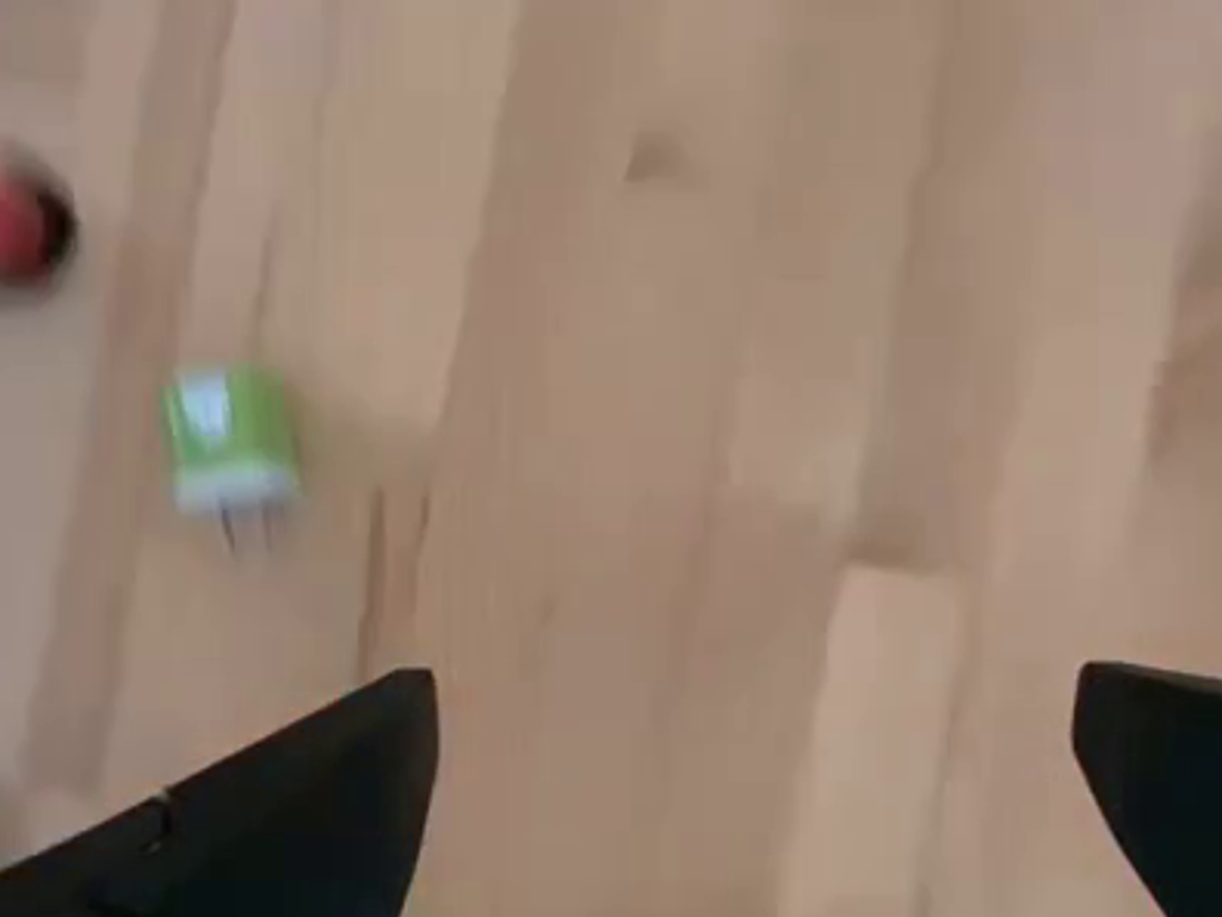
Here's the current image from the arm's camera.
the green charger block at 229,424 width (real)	35 mm.
